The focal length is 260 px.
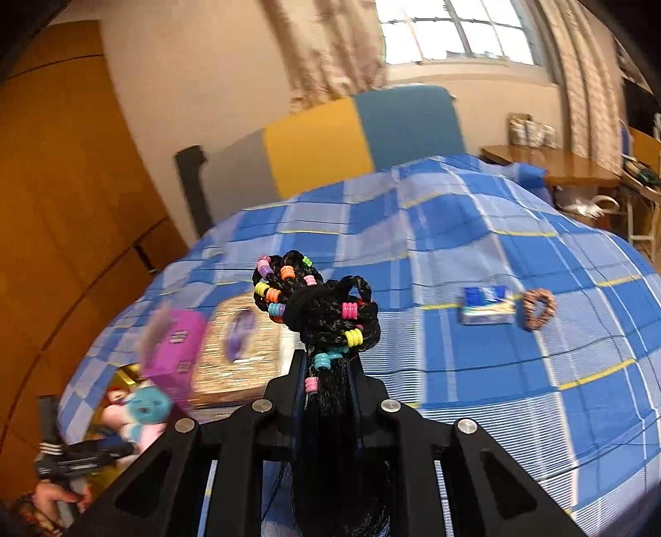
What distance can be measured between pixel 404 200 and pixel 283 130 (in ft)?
2.009

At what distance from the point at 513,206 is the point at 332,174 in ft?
2.135

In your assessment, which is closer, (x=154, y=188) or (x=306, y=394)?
(x=306, y=394)

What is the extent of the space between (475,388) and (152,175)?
1827 millimetres

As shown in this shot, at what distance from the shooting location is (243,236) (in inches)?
29.25

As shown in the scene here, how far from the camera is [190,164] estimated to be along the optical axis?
1.088 metres

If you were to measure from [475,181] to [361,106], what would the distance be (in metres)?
0.528

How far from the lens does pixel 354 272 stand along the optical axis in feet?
1.612

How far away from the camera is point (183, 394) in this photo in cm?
24.4

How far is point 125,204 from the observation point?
105.7 centimetres

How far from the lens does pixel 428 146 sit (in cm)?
82.0

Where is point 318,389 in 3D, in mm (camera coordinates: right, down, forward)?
(-5, 49, 94)

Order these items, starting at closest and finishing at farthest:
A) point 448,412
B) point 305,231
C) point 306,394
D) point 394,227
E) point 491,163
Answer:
point 306,394
point 448,412
point 394,227
point 305,231
point 491,163

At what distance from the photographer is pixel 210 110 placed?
40.79 inches

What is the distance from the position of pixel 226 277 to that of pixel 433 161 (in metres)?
0.754

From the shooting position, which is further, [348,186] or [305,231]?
[348,186]

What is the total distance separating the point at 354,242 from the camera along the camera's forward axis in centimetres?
63.6

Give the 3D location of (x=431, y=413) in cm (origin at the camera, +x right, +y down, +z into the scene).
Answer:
(11.2, 15.5, 22.8)

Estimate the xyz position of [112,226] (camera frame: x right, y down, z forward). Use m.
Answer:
(-1.142, -0.251, 0.956)

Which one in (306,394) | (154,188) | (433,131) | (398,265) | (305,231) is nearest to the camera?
(306,394)

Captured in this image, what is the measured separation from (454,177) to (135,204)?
5.157 feet

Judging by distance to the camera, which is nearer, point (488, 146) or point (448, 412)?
point (448, 412)

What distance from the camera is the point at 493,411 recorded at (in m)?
0.200
